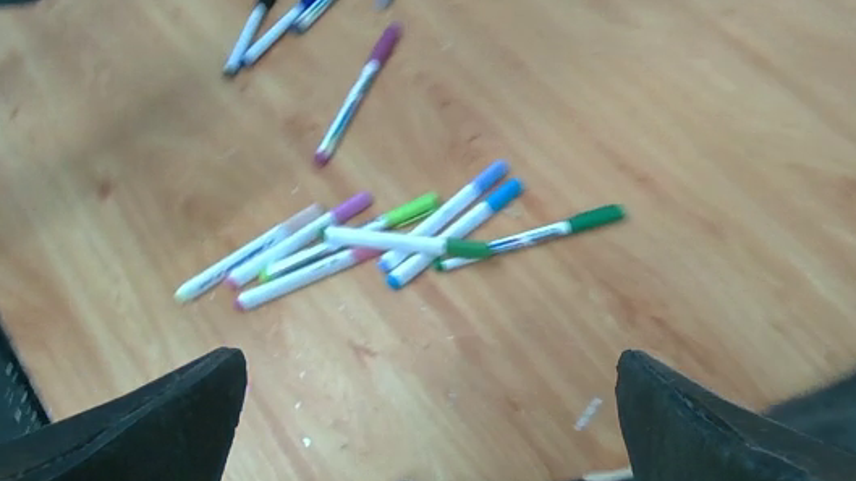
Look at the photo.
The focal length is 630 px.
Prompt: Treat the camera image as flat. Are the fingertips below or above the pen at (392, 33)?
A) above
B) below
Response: B

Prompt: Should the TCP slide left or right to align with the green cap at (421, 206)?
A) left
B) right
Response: A

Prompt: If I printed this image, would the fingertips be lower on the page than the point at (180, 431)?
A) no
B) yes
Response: A

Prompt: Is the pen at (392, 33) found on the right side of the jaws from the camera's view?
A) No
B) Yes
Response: A

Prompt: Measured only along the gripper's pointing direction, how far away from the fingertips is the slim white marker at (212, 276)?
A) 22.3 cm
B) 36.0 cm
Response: A

